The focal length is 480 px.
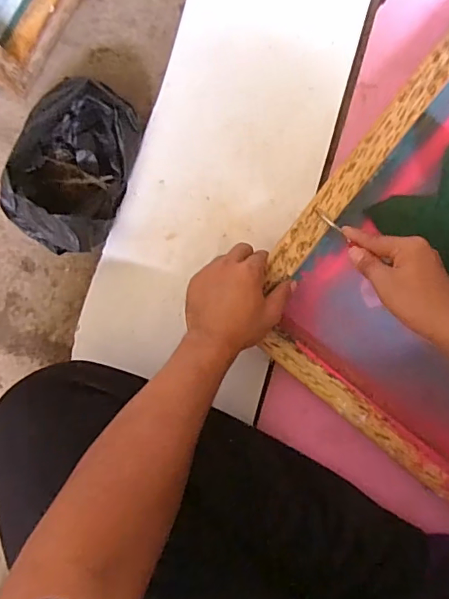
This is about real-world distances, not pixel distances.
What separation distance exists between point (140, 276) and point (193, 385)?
0.675 feet

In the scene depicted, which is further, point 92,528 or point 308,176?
point 308,176

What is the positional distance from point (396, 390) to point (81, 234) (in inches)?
15.82

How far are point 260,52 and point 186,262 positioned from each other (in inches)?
10.90

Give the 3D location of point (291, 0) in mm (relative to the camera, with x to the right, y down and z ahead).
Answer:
(84, -374, 597)

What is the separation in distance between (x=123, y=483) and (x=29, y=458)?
136 millimetres

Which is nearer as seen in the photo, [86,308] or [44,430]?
[44,430]

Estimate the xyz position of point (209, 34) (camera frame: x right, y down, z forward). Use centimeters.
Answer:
(-1.8, -32.9, 59.5)

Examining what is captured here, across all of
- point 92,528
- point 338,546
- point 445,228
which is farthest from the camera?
point 445,228

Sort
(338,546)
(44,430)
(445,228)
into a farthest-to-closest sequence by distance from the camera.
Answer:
(445,228), (338,546), (44,430)

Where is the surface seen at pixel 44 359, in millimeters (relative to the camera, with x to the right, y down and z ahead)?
(-226, 76, 618)

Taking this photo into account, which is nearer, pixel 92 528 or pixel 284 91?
pixel 92 528

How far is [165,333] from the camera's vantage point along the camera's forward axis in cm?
59.3

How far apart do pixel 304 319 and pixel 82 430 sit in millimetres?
281

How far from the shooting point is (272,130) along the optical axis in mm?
599

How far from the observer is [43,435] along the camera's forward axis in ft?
1.44

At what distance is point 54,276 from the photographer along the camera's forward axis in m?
0.63

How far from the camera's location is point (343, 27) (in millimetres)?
590

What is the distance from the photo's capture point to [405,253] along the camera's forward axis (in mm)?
475

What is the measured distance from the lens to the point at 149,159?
608 mm

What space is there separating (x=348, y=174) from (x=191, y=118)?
0.21 m

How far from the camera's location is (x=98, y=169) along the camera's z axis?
0.60 meters

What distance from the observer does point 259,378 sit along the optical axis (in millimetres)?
583
